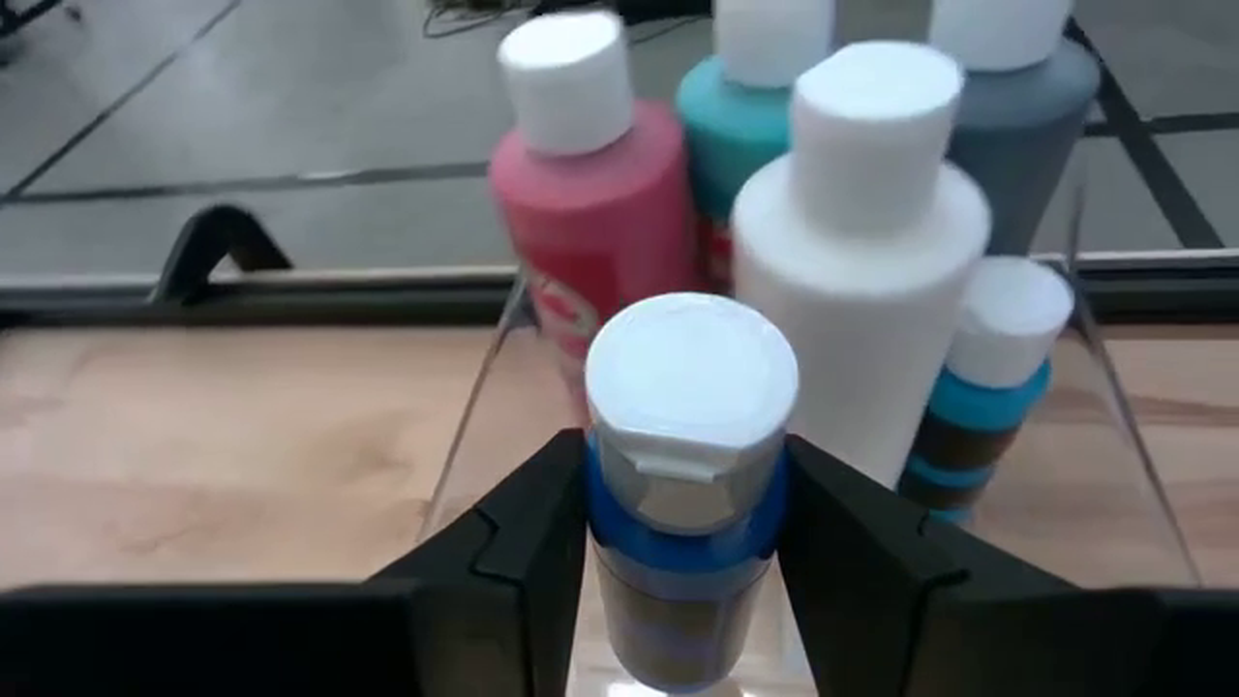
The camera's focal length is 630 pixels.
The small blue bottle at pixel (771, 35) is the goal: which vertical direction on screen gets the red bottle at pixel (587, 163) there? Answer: up
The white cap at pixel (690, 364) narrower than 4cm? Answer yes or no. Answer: yes
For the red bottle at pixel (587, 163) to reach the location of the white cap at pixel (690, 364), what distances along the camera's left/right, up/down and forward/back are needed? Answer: right: 1.7cm, down: 4.6cm and back: 6.5cm
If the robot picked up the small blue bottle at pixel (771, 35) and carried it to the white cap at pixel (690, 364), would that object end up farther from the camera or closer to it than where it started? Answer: closer
